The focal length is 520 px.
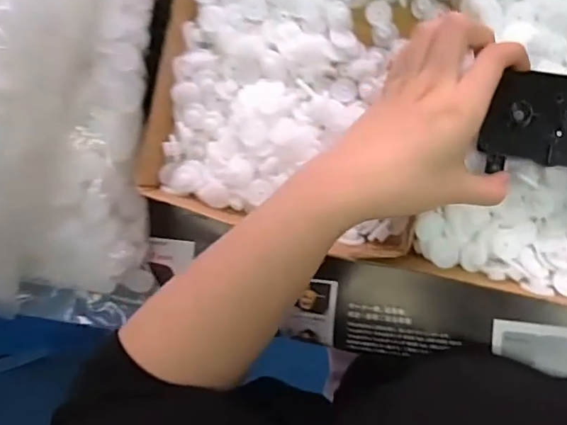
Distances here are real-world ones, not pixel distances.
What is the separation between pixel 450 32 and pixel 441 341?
0.23 metres

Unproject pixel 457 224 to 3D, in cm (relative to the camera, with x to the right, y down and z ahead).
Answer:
(12.2, 0.9, 34.6)

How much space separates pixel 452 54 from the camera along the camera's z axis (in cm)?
29.1

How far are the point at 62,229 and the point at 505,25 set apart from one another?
35.2 centimetres

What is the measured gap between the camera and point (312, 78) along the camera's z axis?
39.5 centimetres

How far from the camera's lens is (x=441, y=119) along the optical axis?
0.28m

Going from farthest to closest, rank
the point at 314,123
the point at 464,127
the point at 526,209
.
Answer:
the point at 314,123
the point at 526,209
the point at 464,127

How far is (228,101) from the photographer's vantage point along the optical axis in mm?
415

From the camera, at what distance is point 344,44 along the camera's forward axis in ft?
1.28

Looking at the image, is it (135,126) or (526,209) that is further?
(135,126)

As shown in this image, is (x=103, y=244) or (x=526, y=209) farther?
(x=103, y=244)

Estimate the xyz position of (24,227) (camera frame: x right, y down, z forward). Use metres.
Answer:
(-0.180, 0.009, 0.412)

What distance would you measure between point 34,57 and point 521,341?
1.265 feet

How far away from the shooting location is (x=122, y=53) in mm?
396

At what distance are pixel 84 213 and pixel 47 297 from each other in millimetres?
100

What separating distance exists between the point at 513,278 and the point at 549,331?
0.213 feet

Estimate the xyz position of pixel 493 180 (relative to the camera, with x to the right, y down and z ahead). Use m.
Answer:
(0.135, -0.021, 0.312)

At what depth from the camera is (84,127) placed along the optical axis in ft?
1.30

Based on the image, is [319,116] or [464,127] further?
[319,116]

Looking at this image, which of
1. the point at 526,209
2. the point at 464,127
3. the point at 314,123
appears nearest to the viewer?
the point at 464,127

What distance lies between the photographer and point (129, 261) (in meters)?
0.43

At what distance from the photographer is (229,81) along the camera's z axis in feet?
1.35

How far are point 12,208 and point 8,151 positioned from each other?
0.142 feet
